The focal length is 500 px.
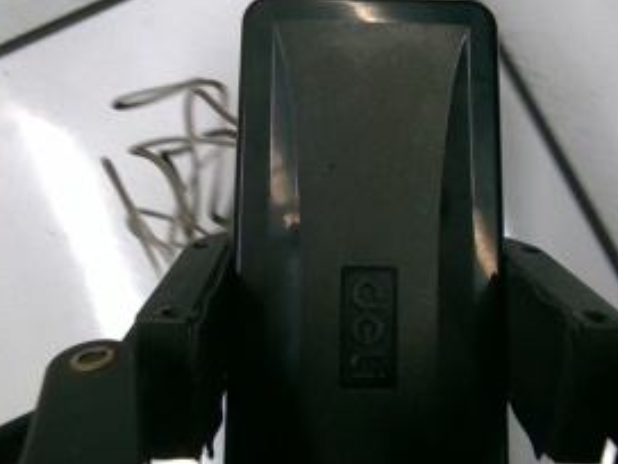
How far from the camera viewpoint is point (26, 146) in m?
0.124

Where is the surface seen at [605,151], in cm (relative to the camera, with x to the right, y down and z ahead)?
(7.5, -2.0, 12.4)

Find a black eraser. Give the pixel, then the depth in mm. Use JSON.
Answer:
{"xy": [369, 187], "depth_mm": 78}

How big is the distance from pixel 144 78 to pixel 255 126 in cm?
6.0

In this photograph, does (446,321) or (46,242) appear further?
(46,242)

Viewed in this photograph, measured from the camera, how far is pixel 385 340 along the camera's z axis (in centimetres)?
7.5

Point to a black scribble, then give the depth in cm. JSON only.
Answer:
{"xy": [169, 174], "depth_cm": 12.2}

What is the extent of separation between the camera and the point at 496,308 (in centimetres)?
7.8

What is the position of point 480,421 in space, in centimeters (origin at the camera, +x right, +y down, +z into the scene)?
(2.6, 2.9, 7.5)

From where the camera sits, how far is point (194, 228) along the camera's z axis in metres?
0.120

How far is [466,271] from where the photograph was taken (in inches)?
3.07

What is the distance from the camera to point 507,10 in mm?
129

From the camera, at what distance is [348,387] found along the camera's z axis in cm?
7.5

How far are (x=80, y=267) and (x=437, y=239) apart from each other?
0.285 feet

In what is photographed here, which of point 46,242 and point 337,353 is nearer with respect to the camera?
point 337,353

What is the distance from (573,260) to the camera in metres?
0.118

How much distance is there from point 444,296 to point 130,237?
0.078m

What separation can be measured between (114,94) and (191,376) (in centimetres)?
8.9
